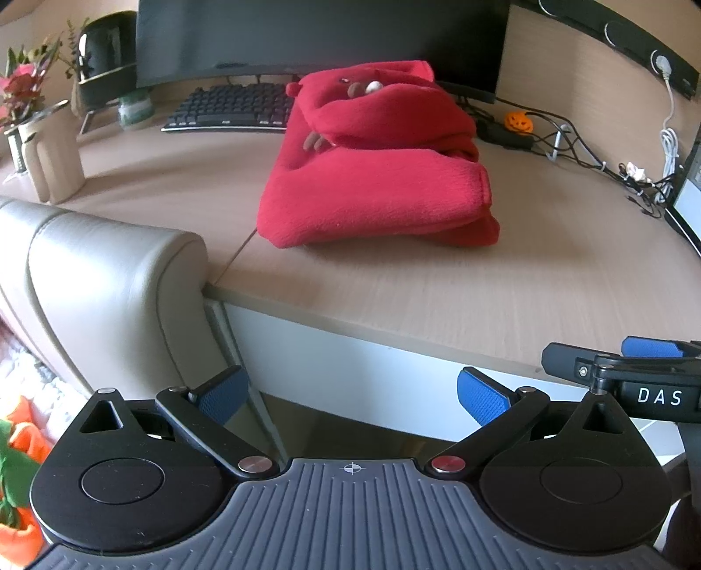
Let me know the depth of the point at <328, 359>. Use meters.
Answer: About 0.265 meters.
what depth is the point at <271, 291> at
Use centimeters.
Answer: About 24.4 centimeters.
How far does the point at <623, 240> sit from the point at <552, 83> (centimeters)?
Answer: About 35.9 centimeters.
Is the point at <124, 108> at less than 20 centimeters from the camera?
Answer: No.
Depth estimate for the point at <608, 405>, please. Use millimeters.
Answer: About 66 millimeters.
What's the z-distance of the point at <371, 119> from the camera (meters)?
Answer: About 0.265 meters.
